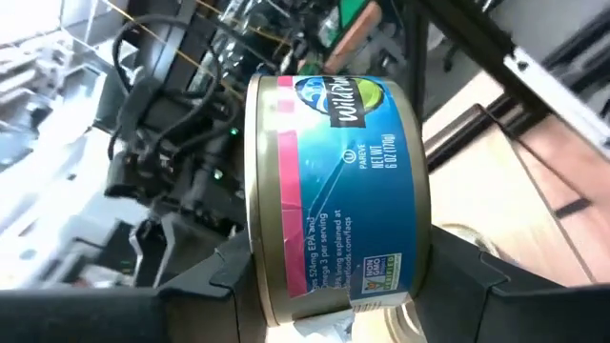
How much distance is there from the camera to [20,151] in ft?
11.624

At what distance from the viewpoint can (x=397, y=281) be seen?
8.4cm

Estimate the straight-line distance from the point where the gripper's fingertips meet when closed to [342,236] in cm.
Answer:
3.4

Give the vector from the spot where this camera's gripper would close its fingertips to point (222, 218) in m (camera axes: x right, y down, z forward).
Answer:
(-0.082, 0.018, 0.149)

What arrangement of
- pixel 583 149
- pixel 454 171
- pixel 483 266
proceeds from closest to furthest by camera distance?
pixel 483 266 < pixel 454 171 < pixel 583 149

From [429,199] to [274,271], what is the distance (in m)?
0.044

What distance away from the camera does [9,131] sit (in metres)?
3.447

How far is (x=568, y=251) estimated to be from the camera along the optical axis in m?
0.175

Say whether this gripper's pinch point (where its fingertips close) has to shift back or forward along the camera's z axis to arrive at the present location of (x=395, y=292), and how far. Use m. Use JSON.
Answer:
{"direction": "back", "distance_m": 0.023}

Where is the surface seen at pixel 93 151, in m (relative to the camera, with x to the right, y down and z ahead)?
(-2.904, -0.307, 4.147)

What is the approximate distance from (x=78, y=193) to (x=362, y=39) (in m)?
4.147

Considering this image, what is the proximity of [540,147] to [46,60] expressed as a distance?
15.354 feet

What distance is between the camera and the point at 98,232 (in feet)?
12.902

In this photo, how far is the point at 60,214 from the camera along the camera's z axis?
3786 millimetres

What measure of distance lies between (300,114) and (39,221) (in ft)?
15.821

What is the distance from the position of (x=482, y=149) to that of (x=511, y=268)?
9.24 inches

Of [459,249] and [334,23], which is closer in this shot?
[459,249]

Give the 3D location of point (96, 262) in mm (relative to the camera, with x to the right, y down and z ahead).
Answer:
(-2604, 1085, 3766)

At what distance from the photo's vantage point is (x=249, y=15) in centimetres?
342.4

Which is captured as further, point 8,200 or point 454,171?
point 8,200

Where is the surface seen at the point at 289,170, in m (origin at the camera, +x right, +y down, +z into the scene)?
(-0.005, -0.001, 0.076)

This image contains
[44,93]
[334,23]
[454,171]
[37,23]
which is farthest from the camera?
[44,93]

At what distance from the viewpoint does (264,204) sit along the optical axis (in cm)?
7.5

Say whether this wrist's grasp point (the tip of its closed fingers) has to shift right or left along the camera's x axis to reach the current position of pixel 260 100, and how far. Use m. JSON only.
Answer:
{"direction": "left", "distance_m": 0.023}

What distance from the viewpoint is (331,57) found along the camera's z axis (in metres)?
1.637

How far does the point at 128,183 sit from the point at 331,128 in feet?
0.807

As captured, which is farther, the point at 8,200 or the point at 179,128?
the point at 8,200
